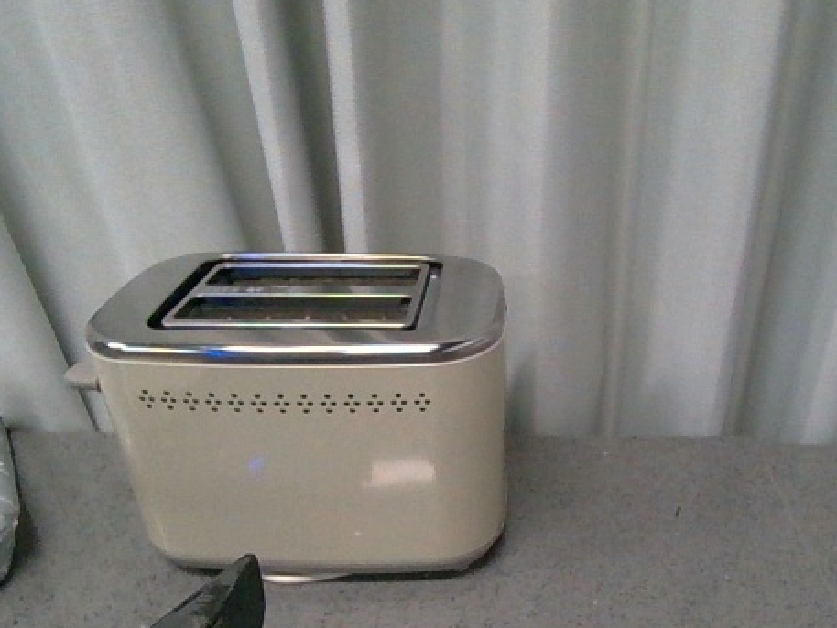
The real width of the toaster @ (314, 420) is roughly 23.5 cm.
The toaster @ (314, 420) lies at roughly 41.8 cm from the camera.
